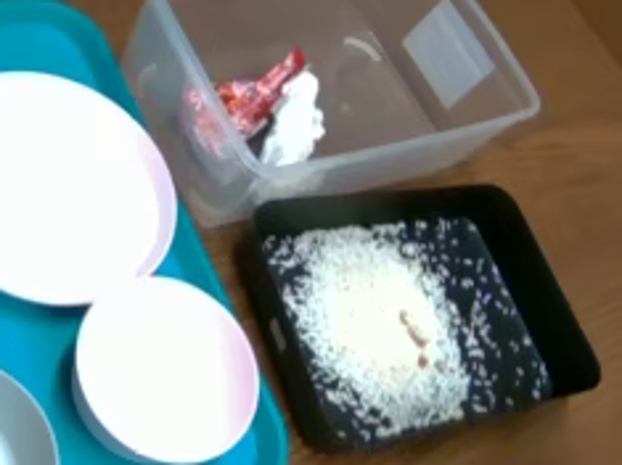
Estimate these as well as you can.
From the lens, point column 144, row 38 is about 62.7 cm away.
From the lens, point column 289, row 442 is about 58.7 cm away.
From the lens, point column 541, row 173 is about 88.6 cm away.
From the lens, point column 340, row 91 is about 79.6 cm away.
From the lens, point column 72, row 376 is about 49.2 cm away.
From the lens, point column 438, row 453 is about 64.9 cm away.
